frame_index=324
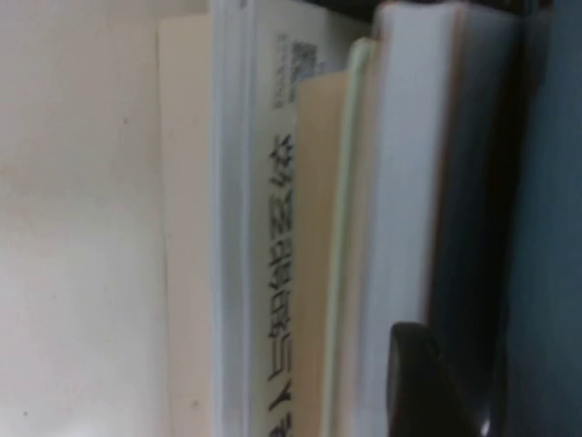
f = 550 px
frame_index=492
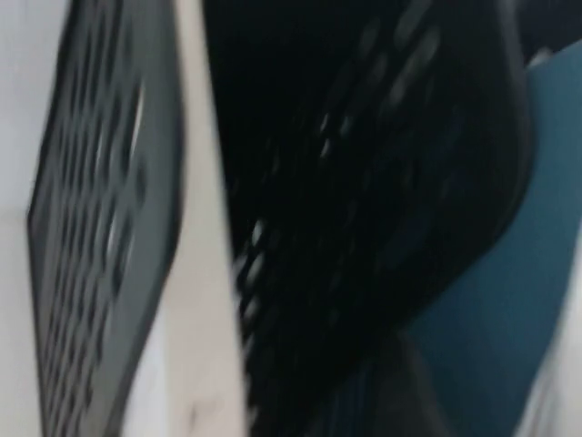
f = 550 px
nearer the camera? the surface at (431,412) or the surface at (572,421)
surface at (431,412)
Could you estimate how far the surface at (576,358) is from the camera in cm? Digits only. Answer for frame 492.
11.1
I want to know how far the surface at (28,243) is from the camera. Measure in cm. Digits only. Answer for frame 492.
32.7
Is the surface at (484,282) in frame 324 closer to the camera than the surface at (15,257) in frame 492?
Yes
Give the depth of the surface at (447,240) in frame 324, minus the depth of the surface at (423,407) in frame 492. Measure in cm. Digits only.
4.7
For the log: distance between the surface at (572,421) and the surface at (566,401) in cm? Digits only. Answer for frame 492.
0.4
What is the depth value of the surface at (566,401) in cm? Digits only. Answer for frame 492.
11.4
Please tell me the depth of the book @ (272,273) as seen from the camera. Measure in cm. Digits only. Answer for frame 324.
21.4
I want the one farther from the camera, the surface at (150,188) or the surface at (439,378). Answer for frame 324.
surface at (150,188)
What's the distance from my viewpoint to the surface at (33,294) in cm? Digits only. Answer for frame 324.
17.7
